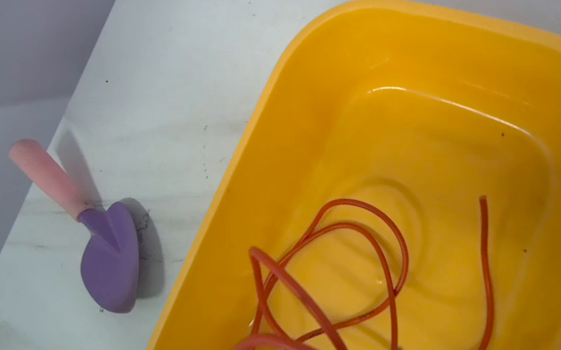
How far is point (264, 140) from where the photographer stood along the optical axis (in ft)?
0.633

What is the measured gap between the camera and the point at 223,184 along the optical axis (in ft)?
0.618

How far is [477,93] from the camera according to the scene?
16.8 cm

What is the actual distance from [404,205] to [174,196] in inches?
7.52

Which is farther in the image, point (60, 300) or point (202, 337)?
point (60, 300)

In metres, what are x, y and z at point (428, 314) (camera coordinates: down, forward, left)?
(0.071, 0.176, -0.080)

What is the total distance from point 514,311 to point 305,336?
0.118m

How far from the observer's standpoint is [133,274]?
0.956 ft

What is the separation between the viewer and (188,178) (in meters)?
0.301

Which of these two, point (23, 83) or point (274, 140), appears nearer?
point (274, 140)

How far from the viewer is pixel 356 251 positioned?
0.206 m

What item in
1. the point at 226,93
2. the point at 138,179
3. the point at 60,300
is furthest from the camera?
the point at 60,300

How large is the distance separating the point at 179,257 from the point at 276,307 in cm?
9.8

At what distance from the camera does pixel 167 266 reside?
0.293 metres

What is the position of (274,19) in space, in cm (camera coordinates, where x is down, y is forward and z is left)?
(-11.6, 28.5, 0.2)

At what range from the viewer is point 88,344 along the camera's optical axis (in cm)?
32.4

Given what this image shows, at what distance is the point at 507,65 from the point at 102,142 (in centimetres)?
35.6

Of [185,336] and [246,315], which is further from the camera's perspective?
[246,315]

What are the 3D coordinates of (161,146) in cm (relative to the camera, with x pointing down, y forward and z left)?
(-2.3, 32.7, 9.9)

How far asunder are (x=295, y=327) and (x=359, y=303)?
0.150ft

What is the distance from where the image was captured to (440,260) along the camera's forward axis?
0.583ft

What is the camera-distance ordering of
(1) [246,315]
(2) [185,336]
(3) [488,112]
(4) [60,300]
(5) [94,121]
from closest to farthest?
(3) [488,112], (2) [185,336], (1) [246,315], (4) [60,300], (5) [94,121]

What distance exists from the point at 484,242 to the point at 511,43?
9.3cm
